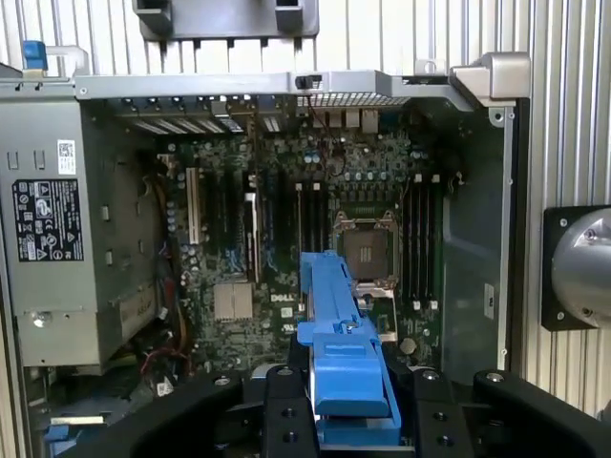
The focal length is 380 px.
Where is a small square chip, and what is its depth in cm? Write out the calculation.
Pixel: (366, 247)
Edge pixels: (366, 230), (366, 280)
Span in pixels = 280 - 230 = 50 px
True span ≈ 6.0 cm
Depth = focal length * true span / span in pixels = 380 * 6.0 / 50 = 45.6 cm
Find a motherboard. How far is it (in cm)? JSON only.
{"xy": [255, 200], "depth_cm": 37.2}
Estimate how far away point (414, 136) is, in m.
0.439
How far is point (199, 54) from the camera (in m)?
0.440
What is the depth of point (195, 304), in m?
0.455
